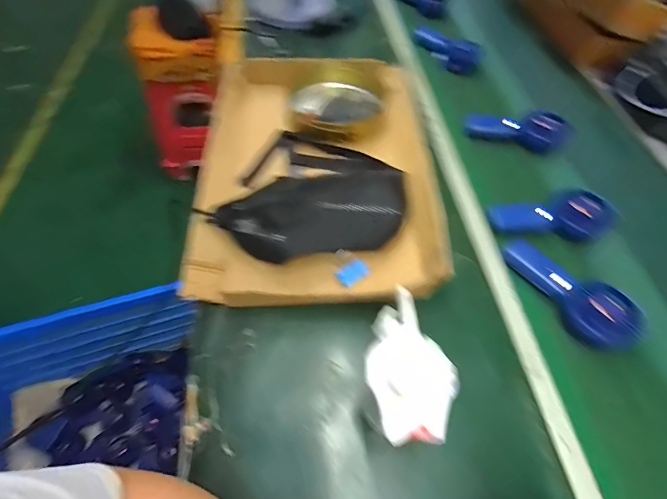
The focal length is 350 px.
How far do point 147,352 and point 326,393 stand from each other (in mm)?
806

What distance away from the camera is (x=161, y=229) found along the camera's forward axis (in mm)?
1878

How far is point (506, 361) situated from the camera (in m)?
0.445

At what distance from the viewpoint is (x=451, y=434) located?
440 mm

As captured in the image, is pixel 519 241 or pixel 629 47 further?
pixel 629 47

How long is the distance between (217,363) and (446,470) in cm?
30.3

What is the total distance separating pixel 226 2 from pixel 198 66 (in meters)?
0.233

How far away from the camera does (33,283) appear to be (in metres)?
1.693

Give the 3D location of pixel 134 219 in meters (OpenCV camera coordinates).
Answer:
(-1.000, -0.152, 1.770)

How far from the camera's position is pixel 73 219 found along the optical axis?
1713mm

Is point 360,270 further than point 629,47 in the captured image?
No

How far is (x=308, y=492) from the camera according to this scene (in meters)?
0.387

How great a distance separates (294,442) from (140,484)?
0.502ft

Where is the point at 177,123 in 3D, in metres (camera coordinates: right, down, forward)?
(-0.574, -0.465, 1.299)

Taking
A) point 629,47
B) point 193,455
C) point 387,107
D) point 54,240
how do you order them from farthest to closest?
1. point 54,240
2. point 629,47
3. point 387,107
4. point 193,455

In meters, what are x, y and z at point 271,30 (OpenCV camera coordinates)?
(-0.144, -0.508, 0.816)

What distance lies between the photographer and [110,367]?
3.275ft

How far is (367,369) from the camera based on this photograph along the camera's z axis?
0.307 metres

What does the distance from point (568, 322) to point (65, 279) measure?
2108mm

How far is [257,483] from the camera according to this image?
1.250ft

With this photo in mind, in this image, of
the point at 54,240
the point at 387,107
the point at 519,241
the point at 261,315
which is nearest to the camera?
the point at 261,315

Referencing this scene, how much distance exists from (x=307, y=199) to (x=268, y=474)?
0.336 m

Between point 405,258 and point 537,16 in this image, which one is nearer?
point 405,258
